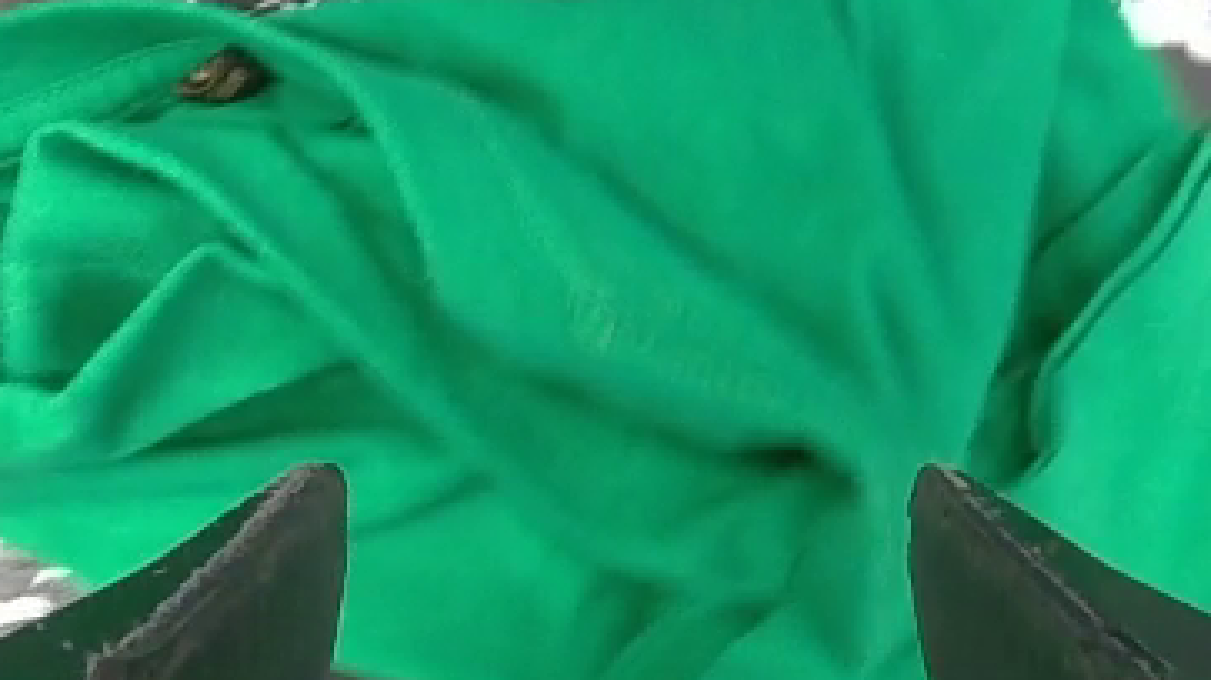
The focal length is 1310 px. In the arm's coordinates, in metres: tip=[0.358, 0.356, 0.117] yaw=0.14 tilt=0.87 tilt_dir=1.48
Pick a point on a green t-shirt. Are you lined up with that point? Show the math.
Green t-shirt: at (658, 351)
Where the gripper would land if lowered vertically: (539, 450)
Error right in the image ≈ 0.013 m
Error up in the image ≈ 0.015 m
Image right, in the arm's axes = (cos(yaw), sin(yaw)) = (cos(0.14), sin(0.14)) = (0.990, 0.140)
Image up, in the arm's axes = (-sin(yaw), cos(yaw)) = (-0.140, 0.990)
Move = error right × image right + error up × image up = 0.013 × (0.990, 0.140) + 0.015 × (-0.140, 0.990) = (0.011, 0.017) m
Goal = tip + move = (0.358, 0.356) + (0.011, 0.017) = (0.369, 0.373) m
Length of the move = √(0.011² + 0.017²) = 0.02025 m
Lined up (within 0.02 m)? 0.02025 ≥ 0.02, so no
